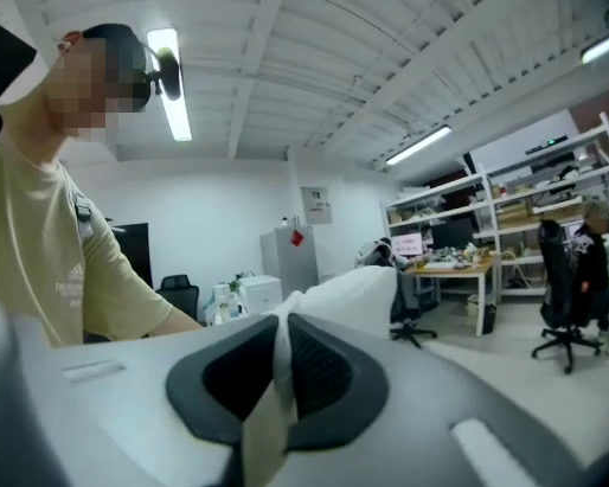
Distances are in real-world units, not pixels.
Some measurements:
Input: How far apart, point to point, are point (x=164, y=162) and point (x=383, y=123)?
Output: about 3.07 meters
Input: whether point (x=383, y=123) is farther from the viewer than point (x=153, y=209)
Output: yes
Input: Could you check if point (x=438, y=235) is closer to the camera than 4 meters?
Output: yes
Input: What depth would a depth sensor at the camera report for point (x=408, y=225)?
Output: about 2.68 meters
